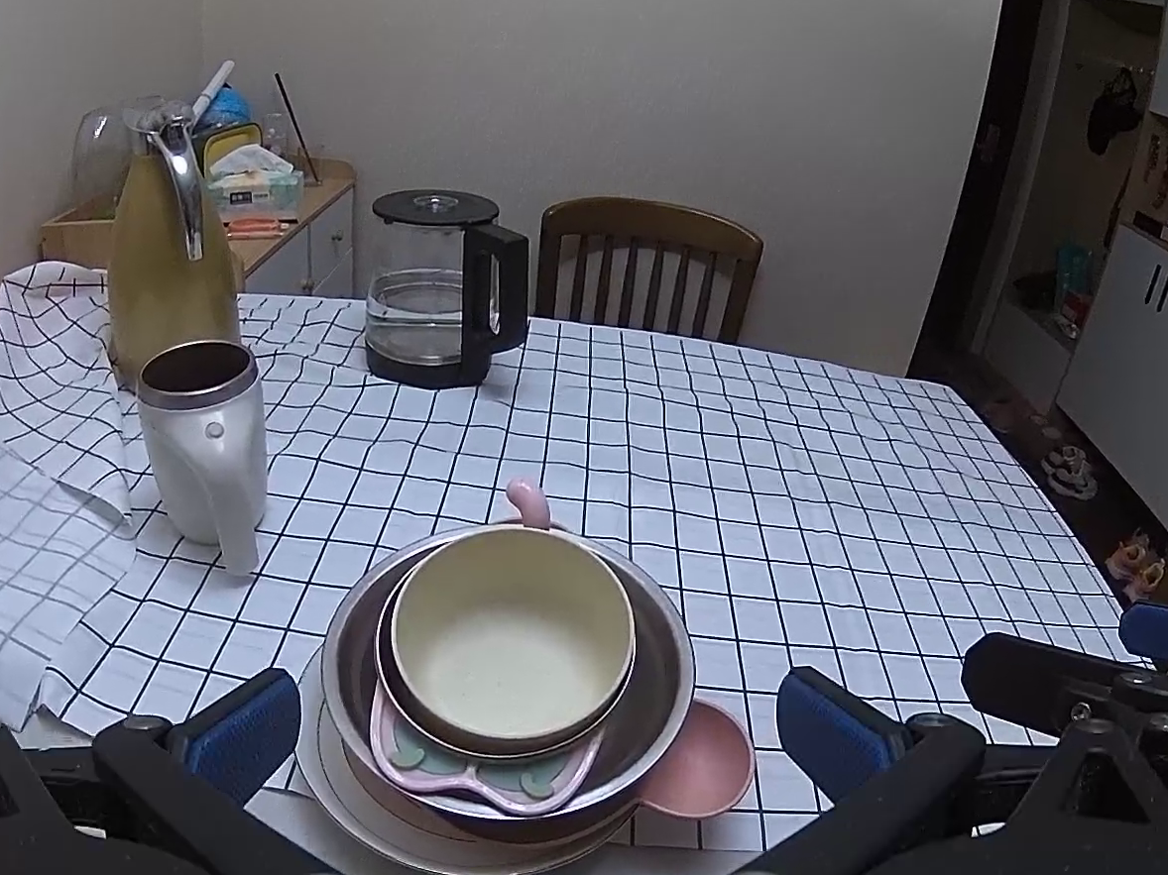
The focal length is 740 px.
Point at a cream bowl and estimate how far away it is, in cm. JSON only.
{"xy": [512, 634], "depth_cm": 37.2}
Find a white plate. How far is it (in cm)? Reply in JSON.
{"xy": [363, 805], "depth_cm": 34.7}
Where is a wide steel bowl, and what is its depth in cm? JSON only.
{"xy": [644, 724], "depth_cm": 33.5}
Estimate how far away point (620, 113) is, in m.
1.30
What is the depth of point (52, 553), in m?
0.46
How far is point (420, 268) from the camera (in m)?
0.68
